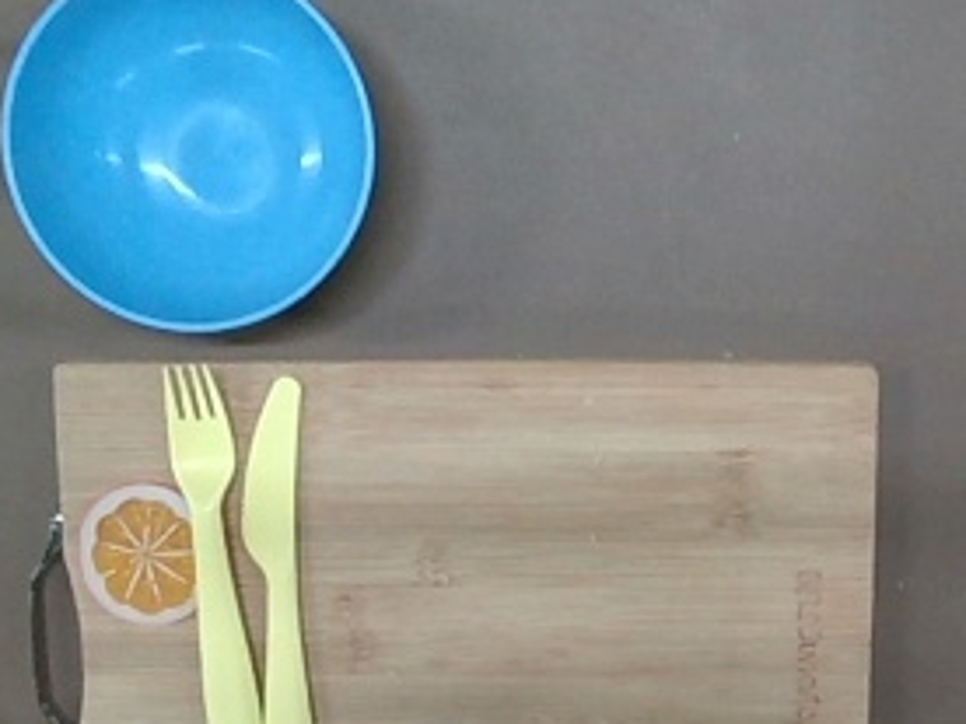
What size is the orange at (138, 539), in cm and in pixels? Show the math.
True span ≈ 5.6 cm
Edge pixels: (138, 484), (138, 620)
Span in pixels = 620 - 484 = 136 px
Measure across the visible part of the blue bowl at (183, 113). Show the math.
True span ≈ 13.0 cm
Edge pixels: (5, 141), (372, 141)
Span in pixels = 372 - 5 = 367 px
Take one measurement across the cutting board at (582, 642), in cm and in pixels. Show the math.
True span ≈ 32.2 cm
Edge pixels: (81, 639), (869, 644)
Span in pixels = sqrt((869 - 81)^2 + (644 - 639)^2) = 788 px
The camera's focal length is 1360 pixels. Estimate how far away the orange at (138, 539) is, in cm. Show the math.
Distance = focal length * true span / span in pixels = 1360 * 5.6 / 136 = 56.0 cm
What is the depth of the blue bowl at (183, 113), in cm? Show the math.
Distance = focal length * true span / span in pixels = 1360 * 13.0 / 367 = 48.2 cm
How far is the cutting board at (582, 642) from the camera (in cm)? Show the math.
Distance = focal length * true span / span in pixels = 1360 * 32.2 / 788 = 55.6 cm
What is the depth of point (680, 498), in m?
0.546
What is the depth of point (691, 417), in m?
0.542
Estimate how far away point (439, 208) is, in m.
0.539
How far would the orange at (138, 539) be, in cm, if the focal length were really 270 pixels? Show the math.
Distance = focal length * true span / span in pixels = 270 * 5.6 / 136 = 11.1 cm
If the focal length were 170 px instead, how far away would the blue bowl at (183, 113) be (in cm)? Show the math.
Distance = focal length * true span / span in pixels = 170 * 13.0 / 367 = 6.0 cm
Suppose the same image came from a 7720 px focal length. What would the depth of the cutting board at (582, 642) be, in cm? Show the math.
Distance = focal length * true span / span in pixels = 7720 * 32.2 / 788 = 315.5 cm
